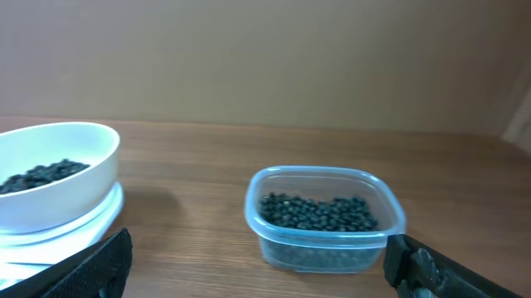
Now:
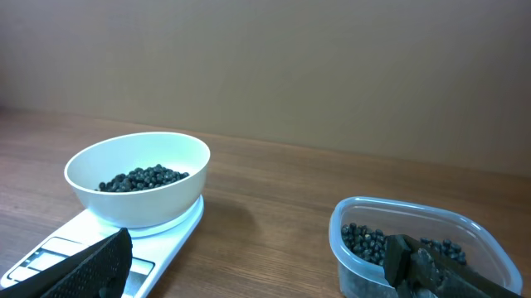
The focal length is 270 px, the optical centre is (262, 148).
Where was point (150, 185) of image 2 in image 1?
[52, 183]
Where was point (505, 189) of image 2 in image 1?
[410, 144]
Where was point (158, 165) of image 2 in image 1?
[64, 160]
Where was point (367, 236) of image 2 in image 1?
[286, 203]
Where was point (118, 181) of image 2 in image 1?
[11, 183]
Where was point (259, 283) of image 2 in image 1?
[183, 265]
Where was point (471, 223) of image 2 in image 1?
[370, 177]
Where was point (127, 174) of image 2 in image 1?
[23, 174]
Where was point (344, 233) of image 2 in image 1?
[264, 203]
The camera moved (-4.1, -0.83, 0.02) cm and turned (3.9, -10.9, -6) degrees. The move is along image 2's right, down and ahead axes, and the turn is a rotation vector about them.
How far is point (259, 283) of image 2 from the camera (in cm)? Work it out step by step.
Same point in image 1: (183, 265)
Lens distortion: small
Without the rotation = (183, 265) rotated by (-3.9, 10.9, 6) degrees = (222, 276)
Disparity in x = 222 - 259 = -37 px
Pixels from centre = 222 - 262 = -40 px
Depth = (focal length * move right - pixels from centre * move ahead) / disparity = (270 * (-4.1) - (-40) * 0.02) / (-37) = (-1107 - (-0.8)) / (-37) = -1106.2 / (-37) = 29.9 cm
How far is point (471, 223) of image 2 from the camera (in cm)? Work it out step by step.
Same point in image 1: (370, 177)
Lens distortion: small
Without the rotation = (370, 177) rotated by (-3.9, 10.9, 6) degrees = (432, 215)
Disparity in x = 432 - 471 = -39 px
Pixels from centre = 432 - 262 = 170 px
Depth = (focal length * move right - pixels from centre * move ahead) / disparity = (270 * (-4.1) - 170 * 0.02) / (-39) = (-1107 - 3.4) / (-39) = -1110.4 / (-39) = 28.5 cm
